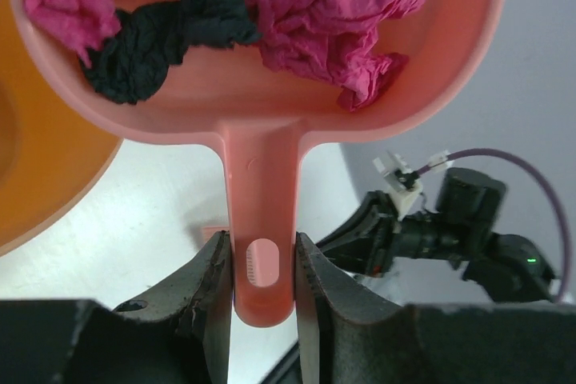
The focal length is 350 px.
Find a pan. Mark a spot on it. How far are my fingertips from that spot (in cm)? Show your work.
Where the fingertips would meet: pixel (265, 239), depth ≈ 14.9 cm
Pan: pixel (261, 104), depth ≈ 12.7 cm
Ahead = object depth − fingertip depth = 12.7 − 14.9 = -2.2 cm
Right of the fingertips ≈ -0.1 cm
Down from the fingertips ≈ -5.2 cm
Straight-line distance = √(ahead² + right² + down²) = √((-2.2)² + (-0.1)² + (-5.2)²) = 5.6 cm
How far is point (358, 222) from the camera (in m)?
0.443
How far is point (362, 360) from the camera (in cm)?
4.8
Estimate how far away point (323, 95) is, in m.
0.128
